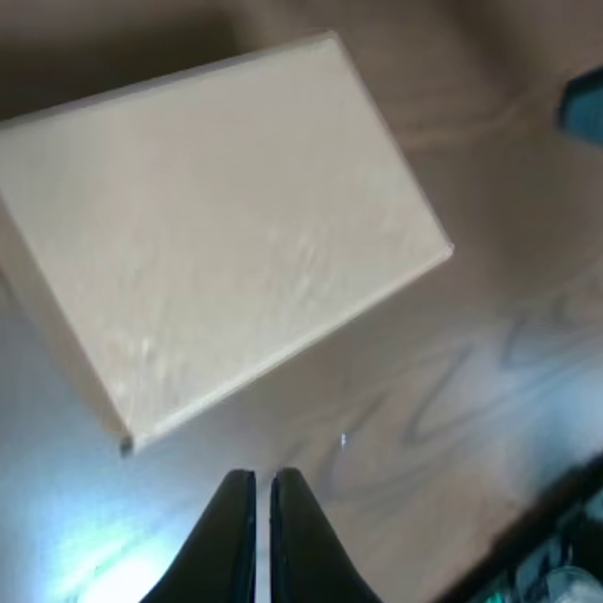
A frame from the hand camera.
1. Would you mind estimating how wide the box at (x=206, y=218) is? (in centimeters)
Roughly 14.8 centimeters.
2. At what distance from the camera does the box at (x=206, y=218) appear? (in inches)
It's about 10.1 inches away.
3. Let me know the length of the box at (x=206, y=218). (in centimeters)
I'd guess 21.3 centimeters.
